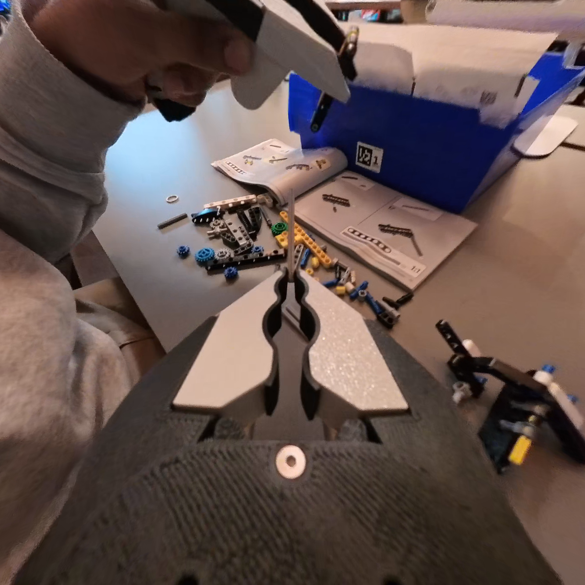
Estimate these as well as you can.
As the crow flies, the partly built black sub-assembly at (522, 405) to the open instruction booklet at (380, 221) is 20.6 cm.
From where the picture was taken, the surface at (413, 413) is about 6.3 cm away.
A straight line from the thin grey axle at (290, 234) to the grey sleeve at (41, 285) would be 18.7 cm long.
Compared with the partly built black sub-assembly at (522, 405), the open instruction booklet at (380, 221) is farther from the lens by 13.8 cm.
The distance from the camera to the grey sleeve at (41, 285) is 18.0 cm.
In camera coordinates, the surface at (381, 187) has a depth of 32.4 cm.
